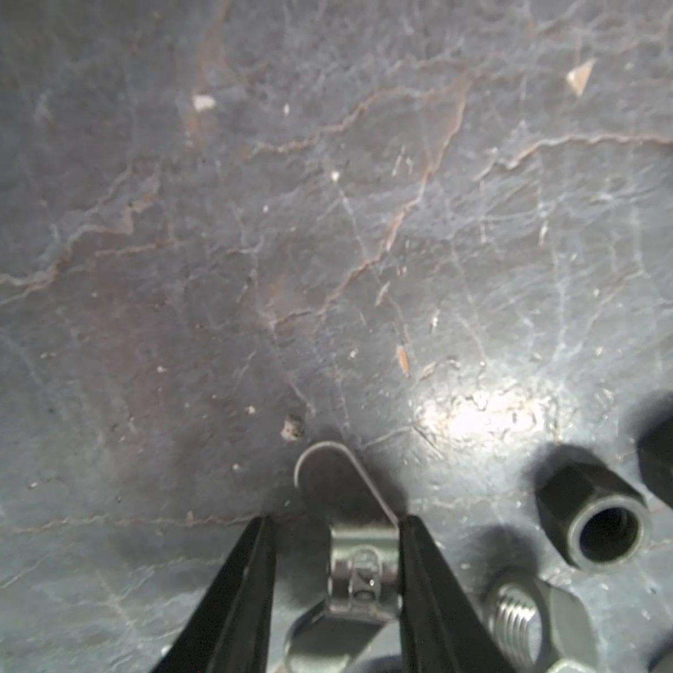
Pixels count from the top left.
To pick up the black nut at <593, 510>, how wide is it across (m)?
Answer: 0.022 m
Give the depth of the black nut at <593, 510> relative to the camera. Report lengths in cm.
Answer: 8.6 cm
